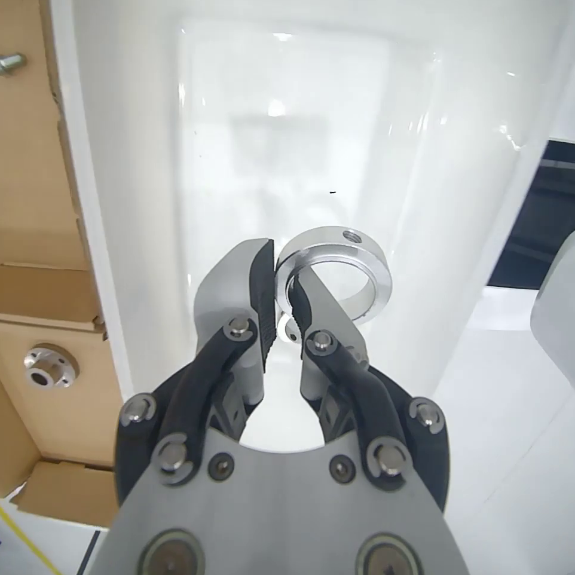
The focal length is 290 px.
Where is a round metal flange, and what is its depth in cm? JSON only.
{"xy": [48, 363], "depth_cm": 28.4}
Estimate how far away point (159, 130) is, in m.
0.20
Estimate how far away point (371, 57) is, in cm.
17.8
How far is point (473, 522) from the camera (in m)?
2.30
